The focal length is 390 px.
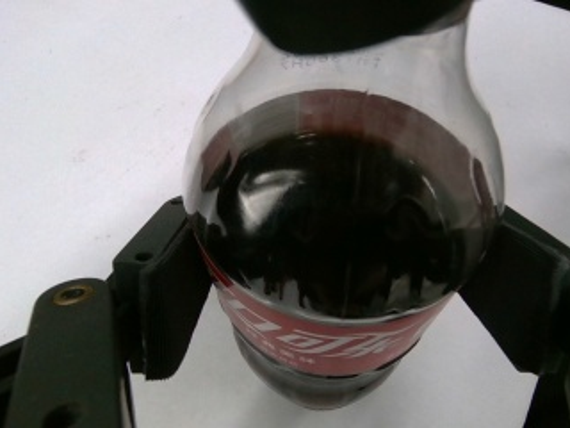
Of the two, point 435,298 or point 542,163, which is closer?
point 435,298

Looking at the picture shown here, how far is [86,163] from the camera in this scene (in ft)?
0.807

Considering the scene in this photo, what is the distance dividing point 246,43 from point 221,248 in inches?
11.23

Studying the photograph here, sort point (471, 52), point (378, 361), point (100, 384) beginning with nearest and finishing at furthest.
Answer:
1. point (100, 384)
2. point (378, 361)
3. point (471, 52)

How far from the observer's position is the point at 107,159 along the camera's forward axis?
0.248 meters

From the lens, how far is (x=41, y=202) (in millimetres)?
230

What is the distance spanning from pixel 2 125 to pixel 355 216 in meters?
0.286

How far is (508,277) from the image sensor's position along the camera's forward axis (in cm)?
8.5

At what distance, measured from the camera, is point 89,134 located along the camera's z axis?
0.853ft

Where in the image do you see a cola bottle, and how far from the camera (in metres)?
(344, 241), 0.067 metres

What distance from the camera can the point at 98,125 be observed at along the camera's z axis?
0.264 meters

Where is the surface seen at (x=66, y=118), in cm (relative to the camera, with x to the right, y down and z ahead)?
(-14.8, -6.5, 26.8)

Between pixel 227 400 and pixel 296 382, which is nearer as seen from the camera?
pixel 296 382

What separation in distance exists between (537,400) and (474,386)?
0.028 metres

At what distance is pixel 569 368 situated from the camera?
7.2 centimetres

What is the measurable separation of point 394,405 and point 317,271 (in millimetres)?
136

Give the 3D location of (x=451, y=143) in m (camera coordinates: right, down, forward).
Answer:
(0.030, -0.013, 0.069)

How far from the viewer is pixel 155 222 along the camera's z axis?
0.303ft
